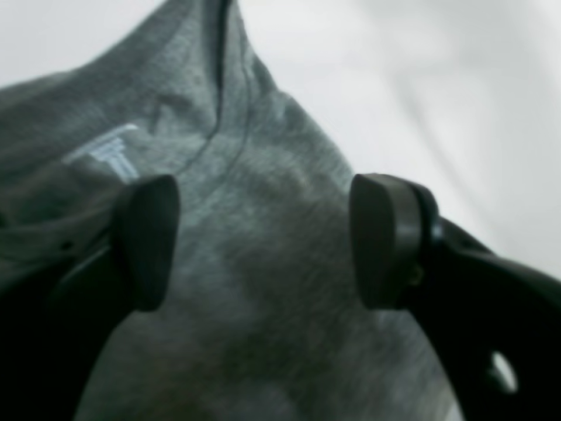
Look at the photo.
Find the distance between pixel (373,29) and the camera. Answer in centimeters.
20.3 cm
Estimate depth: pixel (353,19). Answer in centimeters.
20.3 cm
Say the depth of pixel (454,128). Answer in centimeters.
18.9 cm
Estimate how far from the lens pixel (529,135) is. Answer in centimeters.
19.6 cm
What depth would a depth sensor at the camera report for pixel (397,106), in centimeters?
18.8 cm
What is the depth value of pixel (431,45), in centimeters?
20.6 cm
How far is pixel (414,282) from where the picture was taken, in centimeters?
8.1 cm
